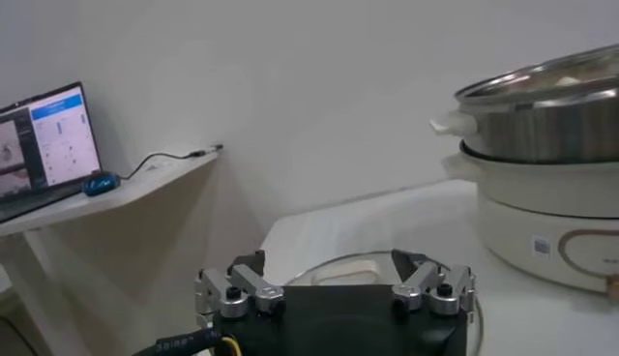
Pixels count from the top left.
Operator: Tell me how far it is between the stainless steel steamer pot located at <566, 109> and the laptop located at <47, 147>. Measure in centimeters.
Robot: 106.7
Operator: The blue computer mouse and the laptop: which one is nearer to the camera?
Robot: blue computer mouse
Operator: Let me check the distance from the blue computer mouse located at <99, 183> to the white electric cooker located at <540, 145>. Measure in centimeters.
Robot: 67.0
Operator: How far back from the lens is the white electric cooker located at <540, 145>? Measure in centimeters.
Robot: 30.4
